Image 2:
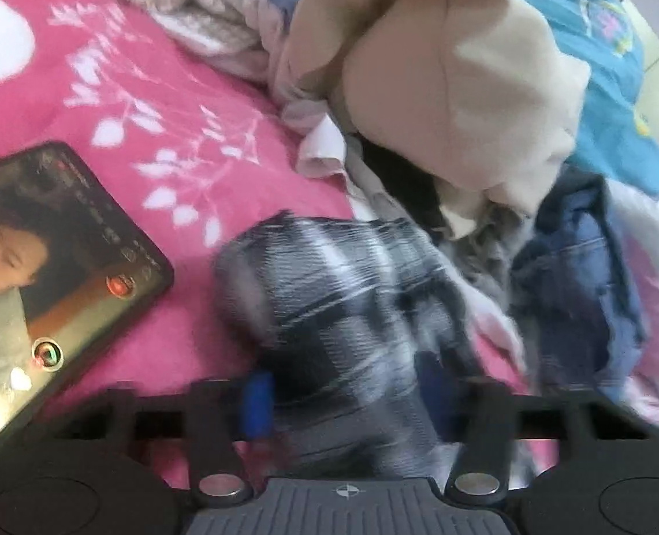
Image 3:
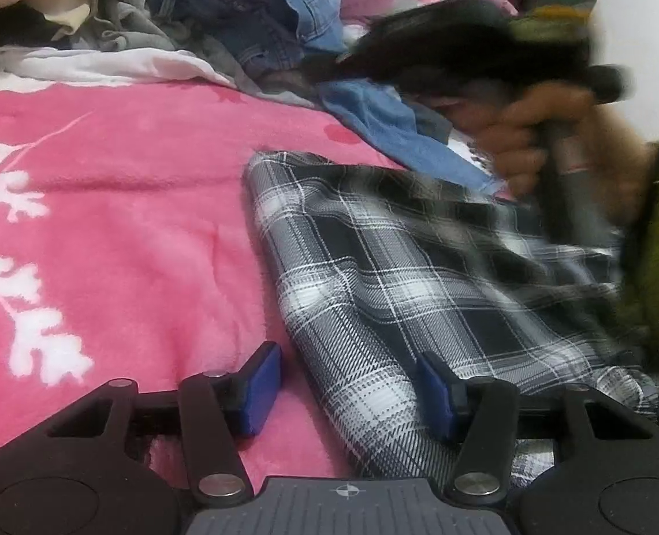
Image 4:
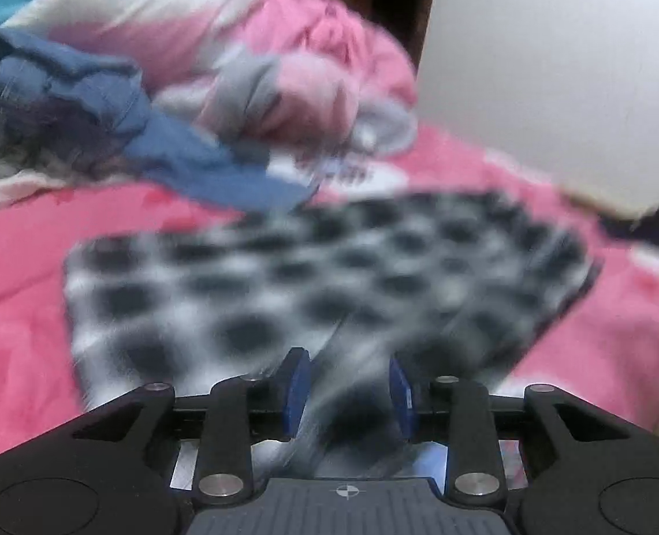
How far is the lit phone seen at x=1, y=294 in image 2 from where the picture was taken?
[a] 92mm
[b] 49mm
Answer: a
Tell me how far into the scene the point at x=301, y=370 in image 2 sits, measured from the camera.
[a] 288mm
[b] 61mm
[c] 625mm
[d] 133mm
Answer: d
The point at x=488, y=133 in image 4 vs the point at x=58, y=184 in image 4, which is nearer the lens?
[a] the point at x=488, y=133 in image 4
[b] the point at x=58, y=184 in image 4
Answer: b
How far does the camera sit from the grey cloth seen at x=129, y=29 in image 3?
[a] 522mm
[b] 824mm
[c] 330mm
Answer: c
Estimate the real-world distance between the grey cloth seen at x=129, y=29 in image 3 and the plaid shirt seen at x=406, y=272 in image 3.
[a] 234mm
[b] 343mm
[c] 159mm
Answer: b
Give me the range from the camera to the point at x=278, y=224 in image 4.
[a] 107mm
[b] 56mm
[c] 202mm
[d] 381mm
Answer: d
